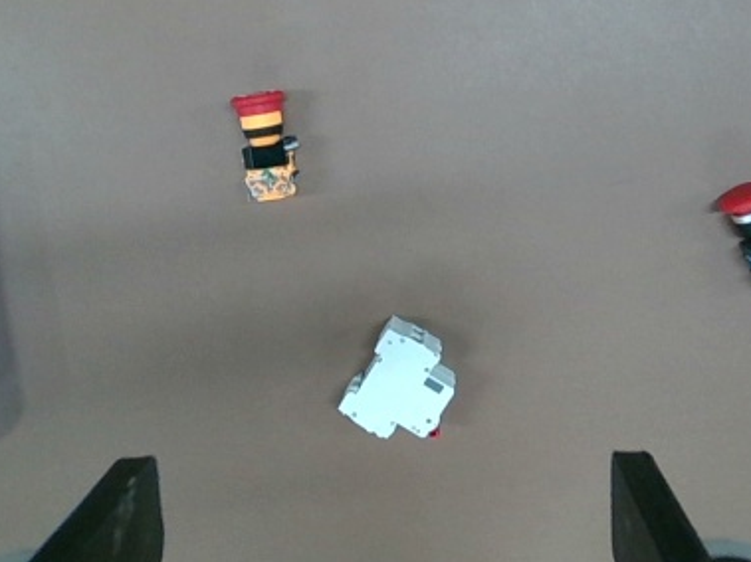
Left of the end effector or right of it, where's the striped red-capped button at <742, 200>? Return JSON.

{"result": "right"}

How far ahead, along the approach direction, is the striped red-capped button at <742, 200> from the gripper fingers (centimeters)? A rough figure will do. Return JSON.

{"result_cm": 38}

